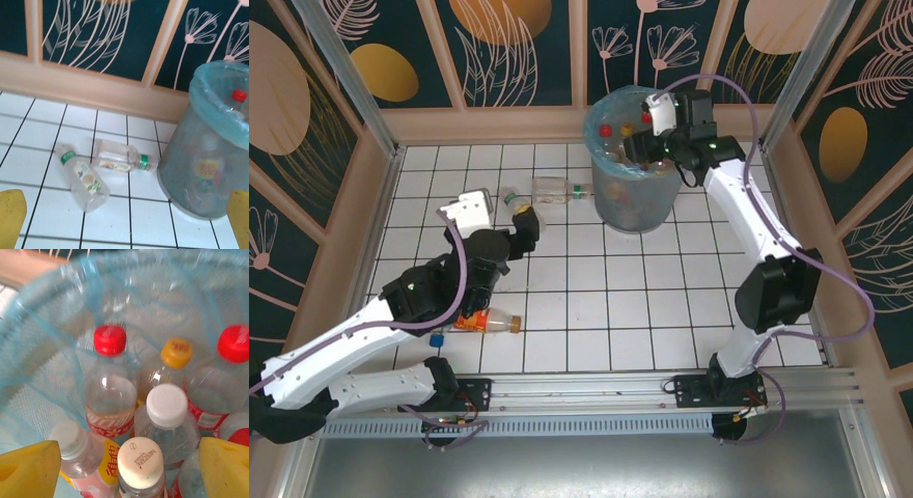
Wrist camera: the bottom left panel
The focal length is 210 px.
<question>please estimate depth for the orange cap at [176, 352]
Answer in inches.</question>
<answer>8.6 inches</answer>
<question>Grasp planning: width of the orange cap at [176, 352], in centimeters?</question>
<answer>3.0 centimeters</answer>
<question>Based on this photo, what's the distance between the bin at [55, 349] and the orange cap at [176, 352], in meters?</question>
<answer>0.120 meters</answer>
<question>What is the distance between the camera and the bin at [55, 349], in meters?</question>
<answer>0.180 meters</answer>
